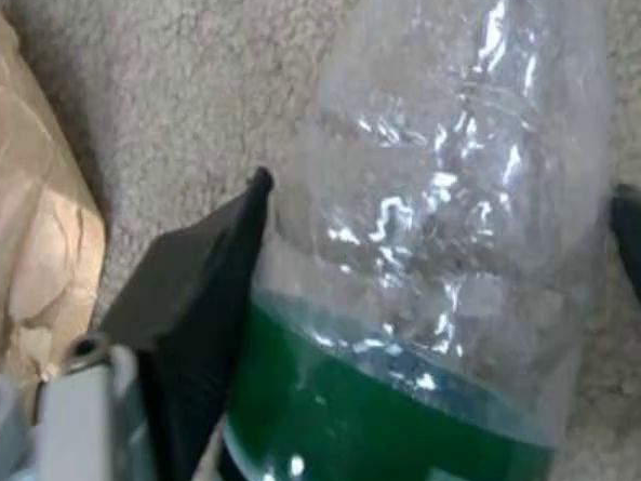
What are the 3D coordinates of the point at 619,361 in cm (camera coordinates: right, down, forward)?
(6.5, 2.0, 10.8)

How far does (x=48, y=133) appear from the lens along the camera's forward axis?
0.15 m

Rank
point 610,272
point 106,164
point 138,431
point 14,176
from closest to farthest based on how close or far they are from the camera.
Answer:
point 138,431
point 610,272
point 14,176
point 106,164

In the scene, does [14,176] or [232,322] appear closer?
[232,322]

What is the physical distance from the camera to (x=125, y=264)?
0.16 m

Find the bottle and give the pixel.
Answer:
[443,271]

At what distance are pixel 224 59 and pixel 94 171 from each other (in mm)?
47

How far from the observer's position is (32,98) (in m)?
0.15

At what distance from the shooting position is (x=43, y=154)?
14.5cm

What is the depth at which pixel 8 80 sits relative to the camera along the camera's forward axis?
0.14 metres

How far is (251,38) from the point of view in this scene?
14.9 centimetres

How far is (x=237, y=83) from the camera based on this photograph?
0.490 feet

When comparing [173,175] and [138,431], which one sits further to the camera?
[173,175]

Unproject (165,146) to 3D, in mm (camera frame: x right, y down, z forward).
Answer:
(-42, -20, 156)

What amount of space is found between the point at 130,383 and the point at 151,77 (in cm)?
9.0

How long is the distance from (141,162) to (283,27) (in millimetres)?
50

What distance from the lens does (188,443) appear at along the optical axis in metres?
0.10
